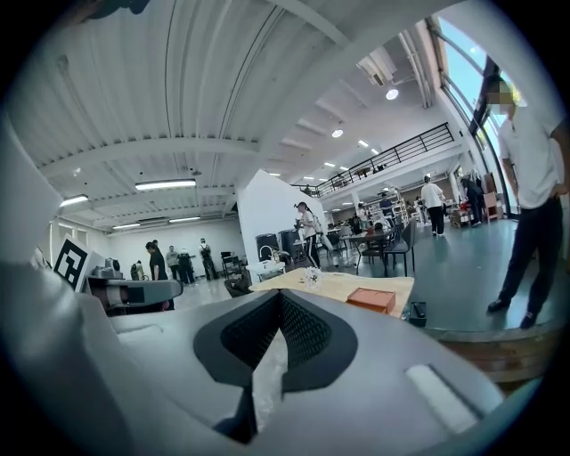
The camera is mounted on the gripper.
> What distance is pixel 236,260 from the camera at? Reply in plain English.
Along the camera's viewing axis, pixel 236,260 is 4266mm out.
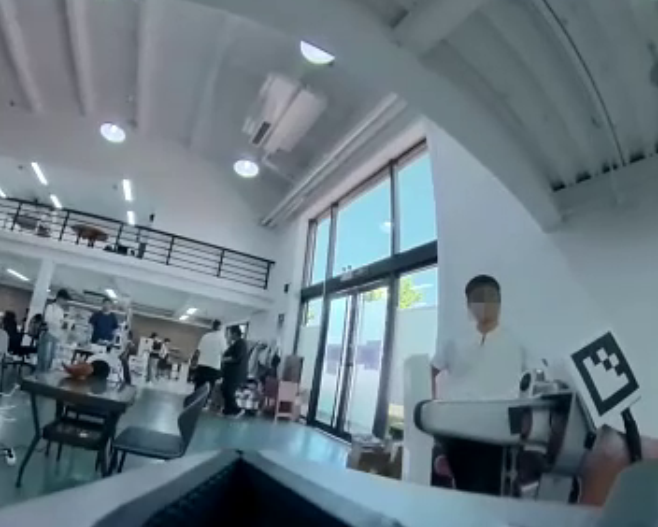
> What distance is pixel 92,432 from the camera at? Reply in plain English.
Along the camera's viewing axis, pixel 92,432 is 1059mm out.
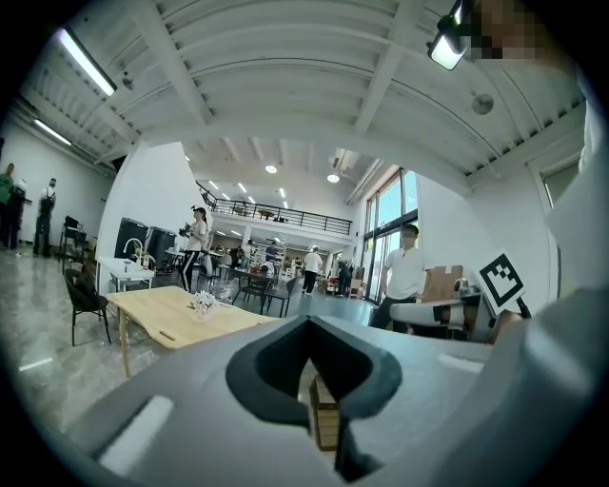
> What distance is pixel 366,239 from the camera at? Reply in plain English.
Along the camera's viewing axis, pixel 366,239 is 5586mm out.
